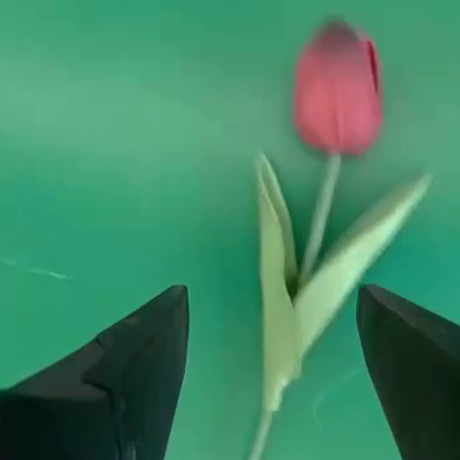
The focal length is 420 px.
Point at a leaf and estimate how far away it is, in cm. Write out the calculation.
Location: (362, 244)
Edge pixels: (298, 329), (407, 184)
Size in pixels = √((407 − 298)² + (329 − 184)²) = 181 px
Real size ≈ 7.6 cm
Distance = focal length × real size / size in pixels = 420 × 7.6 / 181 = 17.6 cm
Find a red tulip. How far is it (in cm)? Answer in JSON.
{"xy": [337, 115], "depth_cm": 15.2}
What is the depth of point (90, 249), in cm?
20.2
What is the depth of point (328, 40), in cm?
16.1
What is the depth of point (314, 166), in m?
0.180
